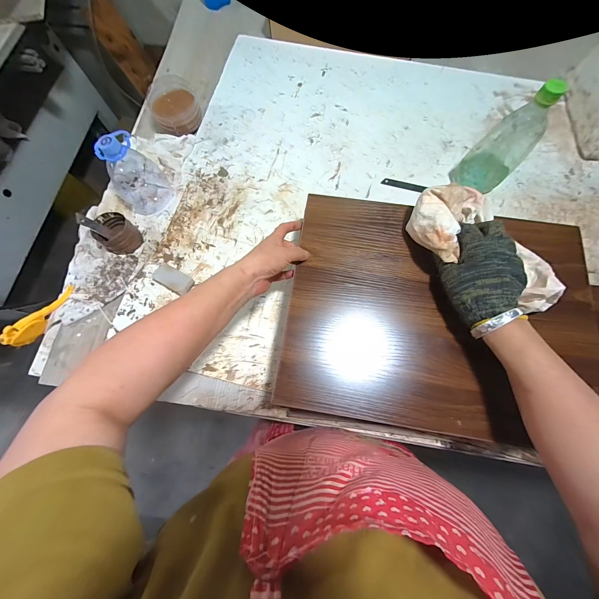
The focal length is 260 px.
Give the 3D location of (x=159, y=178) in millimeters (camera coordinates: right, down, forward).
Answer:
(-302, -261, 556)

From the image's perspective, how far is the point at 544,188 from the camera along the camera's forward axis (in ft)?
1.804

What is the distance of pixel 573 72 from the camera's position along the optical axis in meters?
0.604

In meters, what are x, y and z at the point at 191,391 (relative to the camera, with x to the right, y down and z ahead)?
(-0.185, 0.158, 0.442)

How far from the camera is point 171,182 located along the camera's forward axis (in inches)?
21.88

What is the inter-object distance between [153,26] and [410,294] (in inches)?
62.78

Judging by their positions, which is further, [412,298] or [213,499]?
[412,298]

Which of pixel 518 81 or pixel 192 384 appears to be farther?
pixel 518 81

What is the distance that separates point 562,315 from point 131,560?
56.6cm

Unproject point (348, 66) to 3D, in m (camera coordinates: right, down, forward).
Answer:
(0.122, -0.581, 0.644)

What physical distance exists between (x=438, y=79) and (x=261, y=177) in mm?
516

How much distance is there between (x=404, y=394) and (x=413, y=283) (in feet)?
0.522

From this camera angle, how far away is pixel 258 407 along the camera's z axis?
1.415 ft

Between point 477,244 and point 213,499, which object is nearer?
point 213,499

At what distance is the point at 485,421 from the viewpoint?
32.2 cm

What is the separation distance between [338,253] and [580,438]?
1.063 feet

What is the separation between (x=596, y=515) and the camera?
0.714 feet

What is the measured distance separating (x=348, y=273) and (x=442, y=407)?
220mm

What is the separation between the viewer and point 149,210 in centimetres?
54.1

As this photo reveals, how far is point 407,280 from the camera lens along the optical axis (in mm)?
385

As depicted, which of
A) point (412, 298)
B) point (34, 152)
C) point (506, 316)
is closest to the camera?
point (506, 316)

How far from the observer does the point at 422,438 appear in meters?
0.420

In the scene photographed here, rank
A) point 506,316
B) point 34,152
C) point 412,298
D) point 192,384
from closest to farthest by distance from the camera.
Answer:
point 506,316, point 412,298, point 192,384, point 34,152
